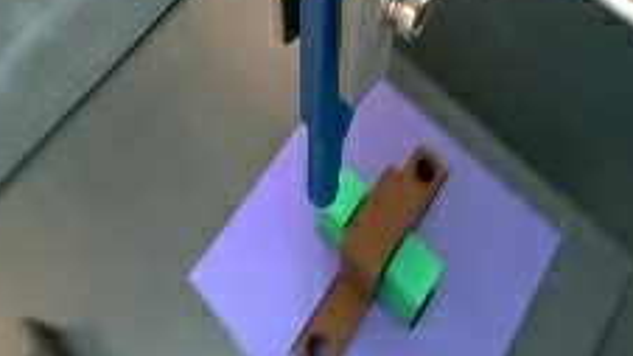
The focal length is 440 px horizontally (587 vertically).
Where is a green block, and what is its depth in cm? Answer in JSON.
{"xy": [413, 276], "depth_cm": 31.7}
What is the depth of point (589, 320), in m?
0.40
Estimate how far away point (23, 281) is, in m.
0.44
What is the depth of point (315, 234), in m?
0.39
